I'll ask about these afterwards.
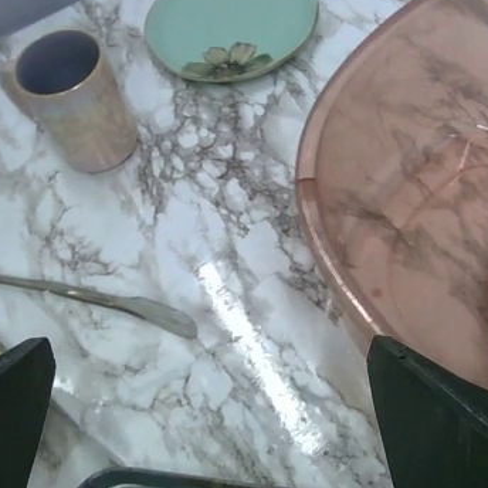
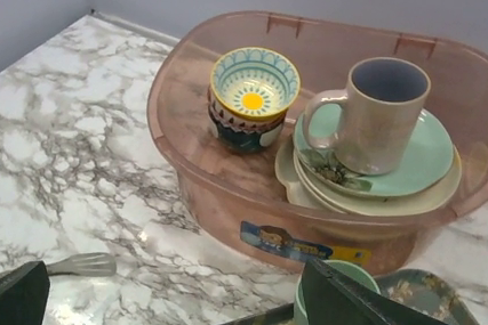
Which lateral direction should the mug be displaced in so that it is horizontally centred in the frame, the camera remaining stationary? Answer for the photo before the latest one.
right
